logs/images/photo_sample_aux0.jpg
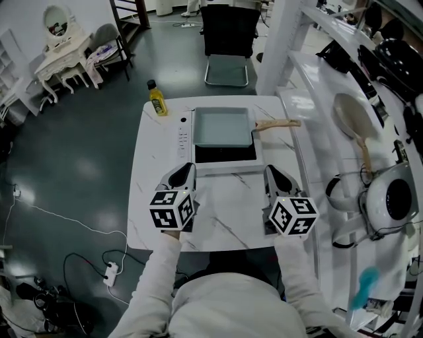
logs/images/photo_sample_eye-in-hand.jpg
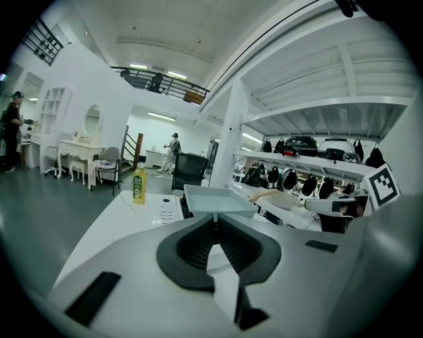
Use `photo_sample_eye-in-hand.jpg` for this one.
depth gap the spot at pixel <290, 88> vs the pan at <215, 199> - 0.9 m.
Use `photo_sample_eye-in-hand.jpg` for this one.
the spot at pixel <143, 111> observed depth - 3.3 m.
